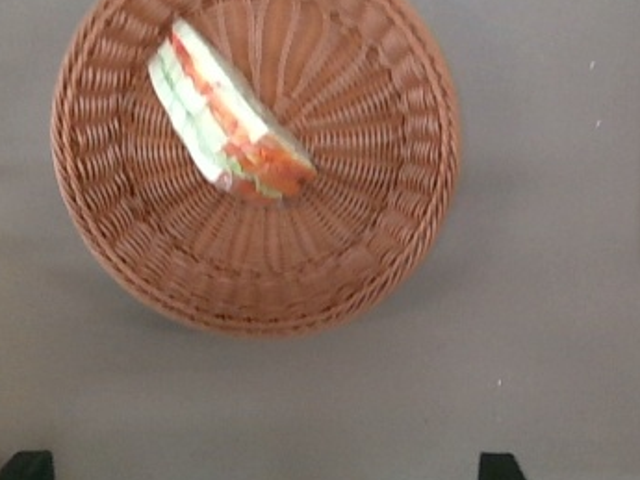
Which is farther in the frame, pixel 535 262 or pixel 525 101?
pixel 535 262

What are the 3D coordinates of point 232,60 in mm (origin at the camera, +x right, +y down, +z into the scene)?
(-65, -135, 539)

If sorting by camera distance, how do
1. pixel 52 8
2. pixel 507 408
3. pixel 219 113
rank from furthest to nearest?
pixel 507 408, pixel 52 8, pixel 219 113

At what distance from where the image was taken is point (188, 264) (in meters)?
0.577

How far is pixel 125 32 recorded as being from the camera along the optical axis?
1.691 ft

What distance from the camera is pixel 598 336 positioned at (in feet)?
2.006

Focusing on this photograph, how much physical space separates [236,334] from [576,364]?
0.295 metres

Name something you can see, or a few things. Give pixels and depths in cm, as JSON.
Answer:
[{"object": "basket", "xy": [99, 204], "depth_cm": 54.6}, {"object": "sandwich", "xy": [229, 125], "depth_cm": 45.2}]

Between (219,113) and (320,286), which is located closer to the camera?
(219,113)

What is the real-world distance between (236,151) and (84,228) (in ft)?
0.520

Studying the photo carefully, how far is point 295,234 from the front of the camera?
576 millimetres

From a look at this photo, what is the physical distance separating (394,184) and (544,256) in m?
0.144

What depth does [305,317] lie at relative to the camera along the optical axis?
0.553 metres

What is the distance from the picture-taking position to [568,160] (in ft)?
1.865

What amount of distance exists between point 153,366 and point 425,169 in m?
0.293

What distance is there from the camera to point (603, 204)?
22.77 inches

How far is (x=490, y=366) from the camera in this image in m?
0.622

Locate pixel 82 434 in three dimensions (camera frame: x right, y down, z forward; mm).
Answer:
(-214, 176, 651)
